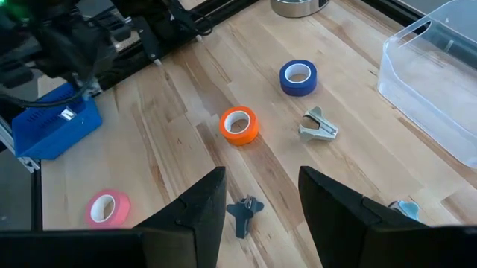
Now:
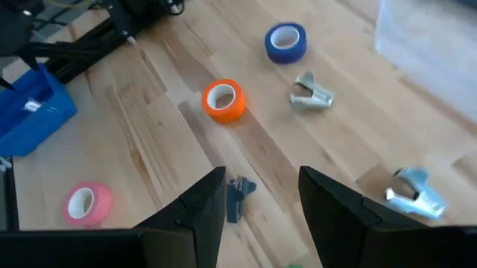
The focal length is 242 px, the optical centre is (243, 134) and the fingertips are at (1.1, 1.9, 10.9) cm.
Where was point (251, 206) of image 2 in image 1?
[258, 224]
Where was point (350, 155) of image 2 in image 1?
[350, 184]
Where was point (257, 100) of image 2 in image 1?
[269, 127]
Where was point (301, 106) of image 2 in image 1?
[308, 137]
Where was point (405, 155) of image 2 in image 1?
[400, 189]
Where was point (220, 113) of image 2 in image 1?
[235, 137]
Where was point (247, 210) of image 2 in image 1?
[254, 227]
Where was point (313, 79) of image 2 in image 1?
[321, 113]
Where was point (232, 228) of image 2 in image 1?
[239, 243]
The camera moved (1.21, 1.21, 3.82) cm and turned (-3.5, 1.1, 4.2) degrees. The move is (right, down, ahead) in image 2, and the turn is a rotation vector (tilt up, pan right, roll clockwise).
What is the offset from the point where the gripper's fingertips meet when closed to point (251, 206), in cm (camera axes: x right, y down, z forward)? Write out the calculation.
Same point in image 1: (258, 224)
Lens distortion: small
Corrected for the turn = (258, 224) rotated by (3.5, -1.1, -4.2) degrees = (259, 206)
Shift in x = 259 − 251 = 8 px, too small to triangulate
Depth ≈ 30.2 cm
Right of the camera = (x − centre x) × depth ÷ focal length = (251 − 243) × 30.2 ÷ 242 = 1.0 cm
Down from the camera = (y − centre y) × depth ÷ focal length = (206 − 134) × 30.2 ÷ 242 = 9.0 cm
From the fingertips = (right, down, depth) − fingertips = (1.0, 9.0, 30.2) − (1.1, 1.9, 10.9) = (-0.1, 7.1, 19.3) cm
Would the fingertips close on that exact spot? no
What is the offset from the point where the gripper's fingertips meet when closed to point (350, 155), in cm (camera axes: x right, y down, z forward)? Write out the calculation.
Same point in image 1: (350, 184)
Lens distortion: small
Corrected for the turn = (350, 184) rotated by (3.5, -1.1, -4.2) degrees = (346, 161)
Shift in y = 161 − 155 = 6 px, too small to triangulate
Depth ≈ 29.5 cm
Right of the camera ≈ 13.2 cm
Down from the camera ≈ 2.5 cm
From the fingertips = (right, down, depth) − fingertips = (13.2, 2.5, 29.5) − (1.1, 1.9, 10.9) = (12.1, 0.6, 18.6) cm
Would the fingertips close on that exact spot? no
